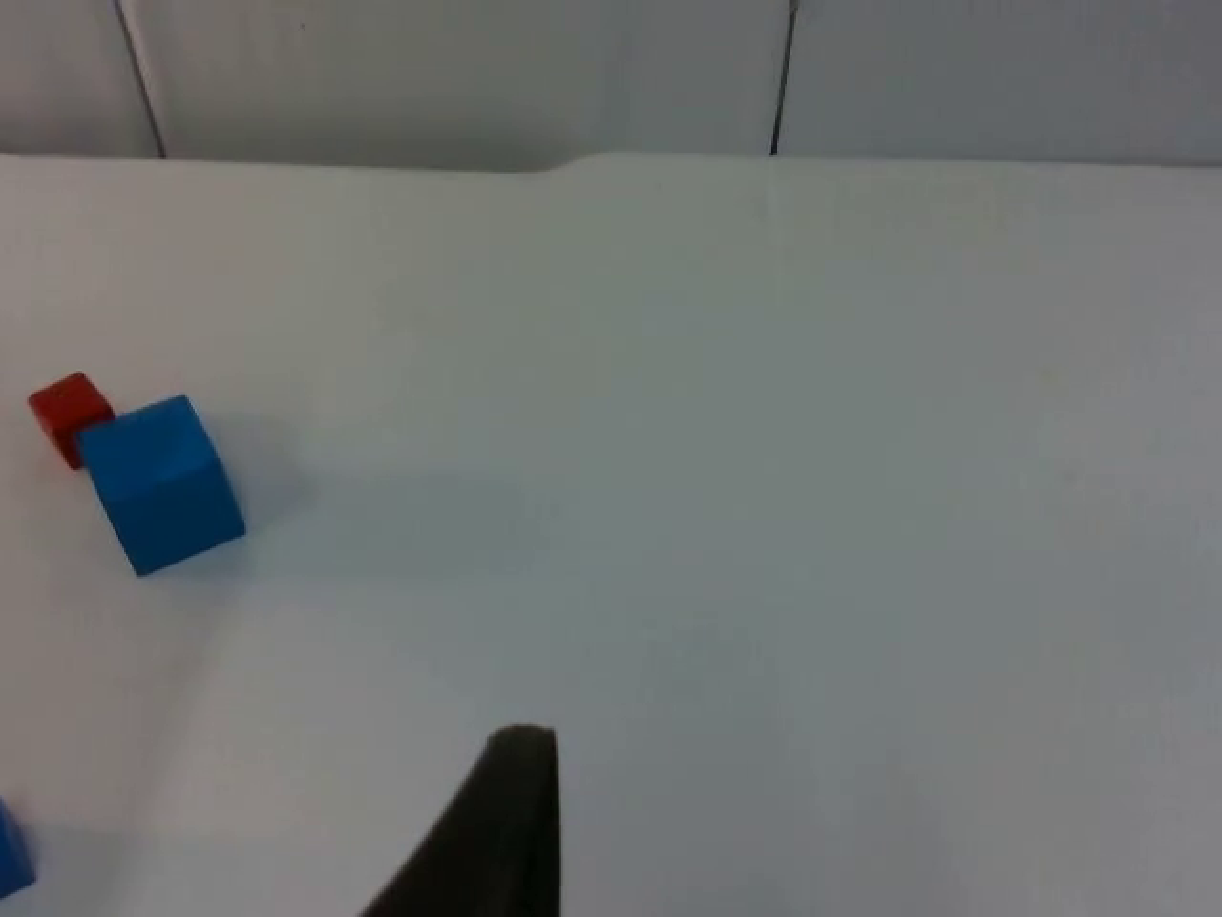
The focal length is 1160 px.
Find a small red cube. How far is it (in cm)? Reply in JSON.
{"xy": [69, 411], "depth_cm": 54.4}
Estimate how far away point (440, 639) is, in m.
0.494
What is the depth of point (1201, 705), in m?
0.477
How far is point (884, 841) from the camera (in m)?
0.436
